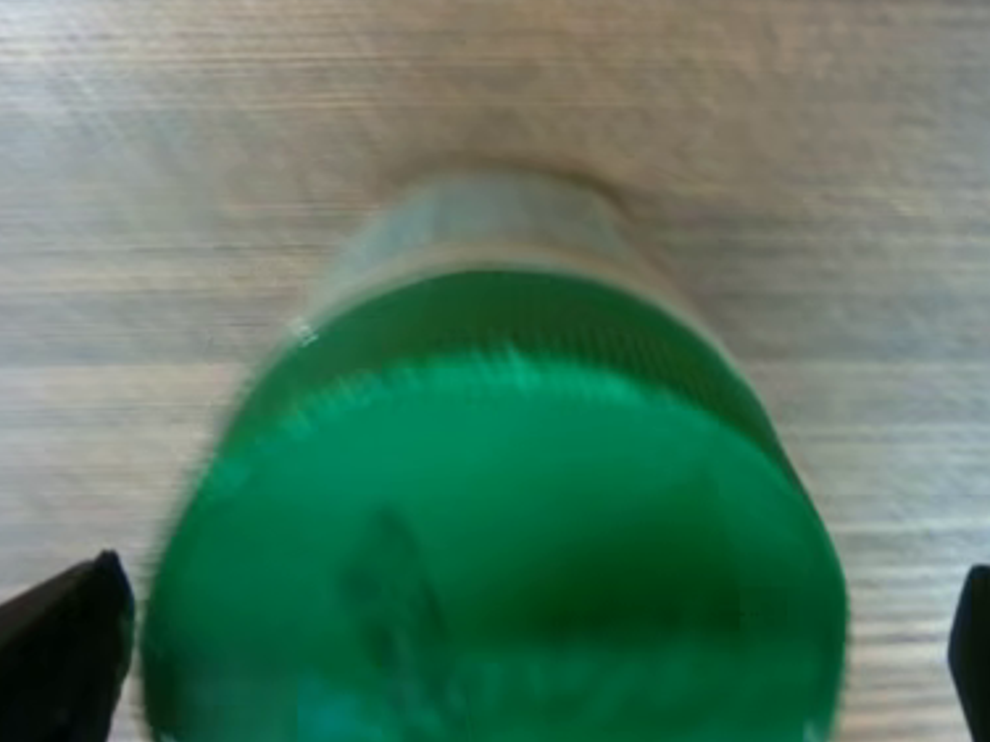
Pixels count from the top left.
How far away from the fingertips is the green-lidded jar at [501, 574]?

25 mm

